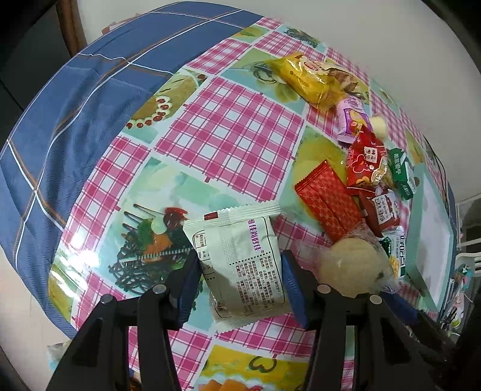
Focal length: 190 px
What gripper opening do I need for the flat white sachet at (240, 265)?
A: 4.8 centimetres
B: 10.4 centimetres
C: 2.2 centimetres
D: 22.4 centimetres
A
depth of the flat white sachet at (240, 265)
A: 19.0 centimetres
B: 5.8 centimetres
C: 10.5 centimetres
C
How far back from the lens is the table at (234, 141)?
A: 27.5 centimetres
B: 16.7 centimetres
C: 6.2 centimetres
D: 10.2 centimetres
B
